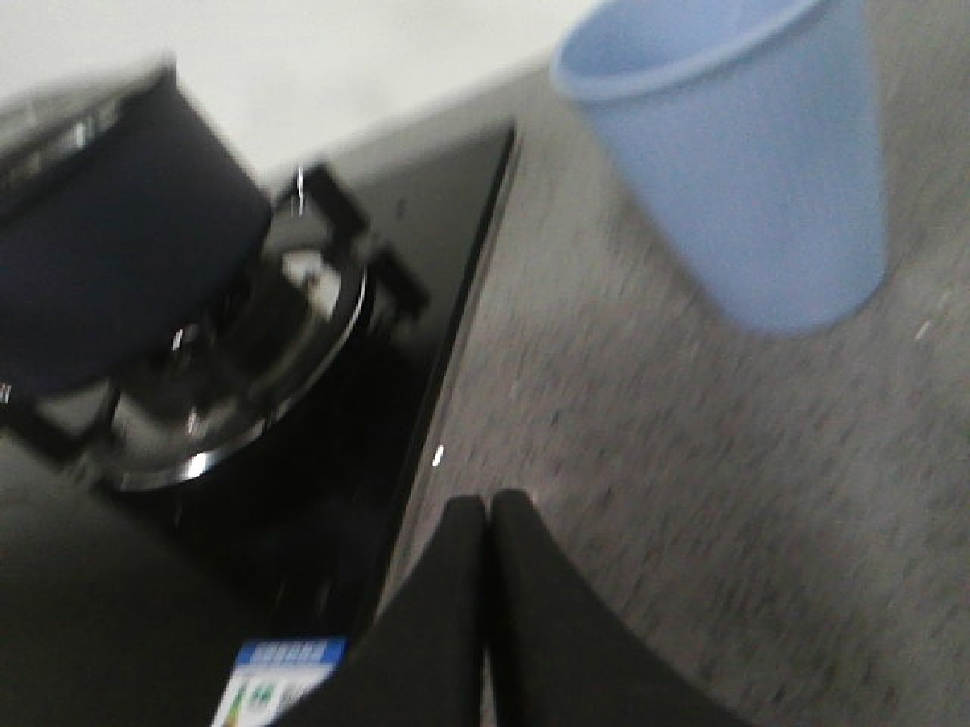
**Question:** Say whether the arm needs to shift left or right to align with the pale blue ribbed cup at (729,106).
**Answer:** right

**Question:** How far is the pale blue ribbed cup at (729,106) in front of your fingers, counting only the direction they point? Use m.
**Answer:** 0.088

